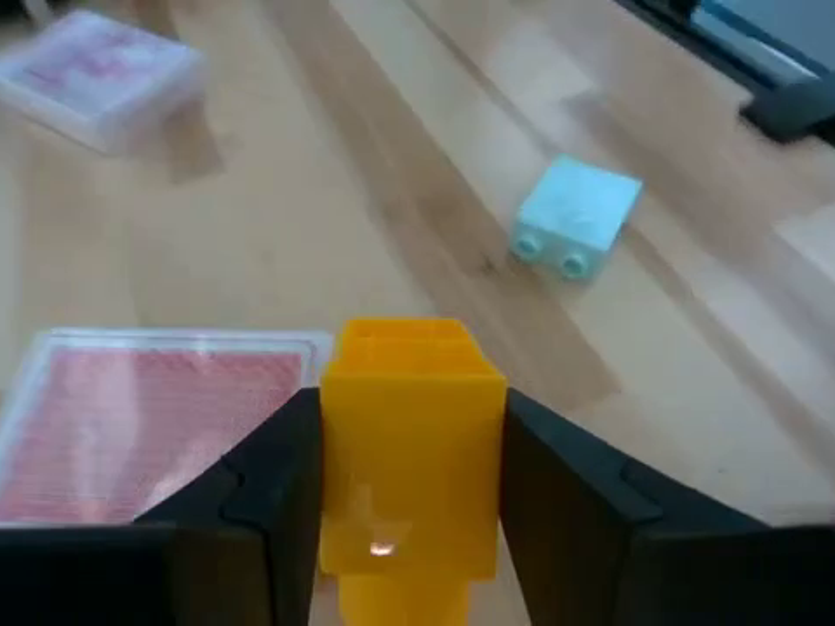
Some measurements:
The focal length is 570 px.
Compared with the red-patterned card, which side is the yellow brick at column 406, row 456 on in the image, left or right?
right
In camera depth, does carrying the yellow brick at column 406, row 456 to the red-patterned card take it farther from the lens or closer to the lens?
farther
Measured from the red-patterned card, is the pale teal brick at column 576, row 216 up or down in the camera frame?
up
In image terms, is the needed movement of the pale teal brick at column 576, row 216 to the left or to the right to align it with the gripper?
left
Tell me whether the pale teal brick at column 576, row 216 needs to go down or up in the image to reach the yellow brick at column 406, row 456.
down
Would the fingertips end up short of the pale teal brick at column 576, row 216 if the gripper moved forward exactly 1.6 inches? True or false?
true
